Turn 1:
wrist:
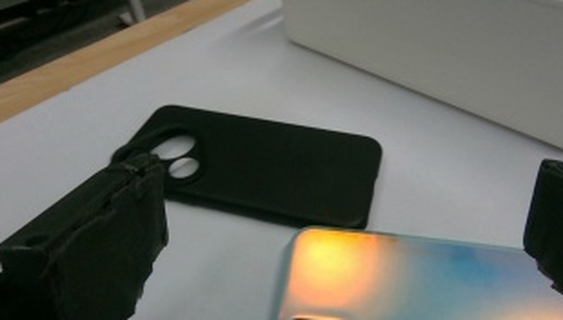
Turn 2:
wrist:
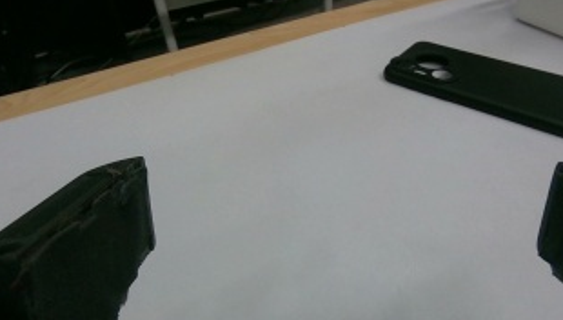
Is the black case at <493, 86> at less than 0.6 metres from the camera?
Yes.
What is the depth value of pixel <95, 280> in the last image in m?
0.071 metres.
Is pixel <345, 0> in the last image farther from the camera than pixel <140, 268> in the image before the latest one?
Yes.
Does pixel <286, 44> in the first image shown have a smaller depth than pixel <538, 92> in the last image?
No.
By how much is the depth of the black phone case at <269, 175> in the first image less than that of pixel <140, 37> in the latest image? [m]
1.672 metres.
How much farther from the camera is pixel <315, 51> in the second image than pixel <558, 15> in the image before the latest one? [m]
0.205 metres.
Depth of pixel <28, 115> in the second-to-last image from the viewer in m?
0.314 metres.
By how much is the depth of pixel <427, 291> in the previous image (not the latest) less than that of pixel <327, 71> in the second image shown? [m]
0.193 metres.
